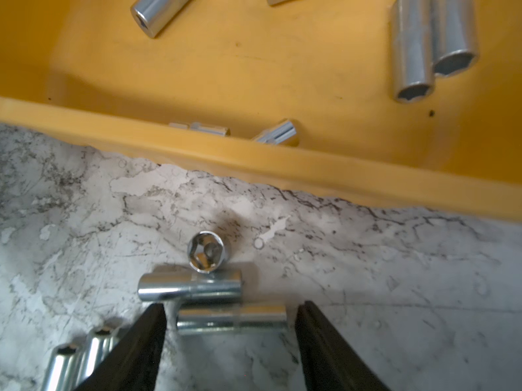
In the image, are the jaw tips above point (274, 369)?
yes
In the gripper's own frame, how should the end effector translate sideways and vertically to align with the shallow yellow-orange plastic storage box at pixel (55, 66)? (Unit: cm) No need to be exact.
left: 11 cm, then up: 9 cm
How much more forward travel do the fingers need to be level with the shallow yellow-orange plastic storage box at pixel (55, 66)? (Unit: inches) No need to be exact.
3 in
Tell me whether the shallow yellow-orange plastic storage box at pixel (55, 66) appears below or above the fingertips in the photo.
above
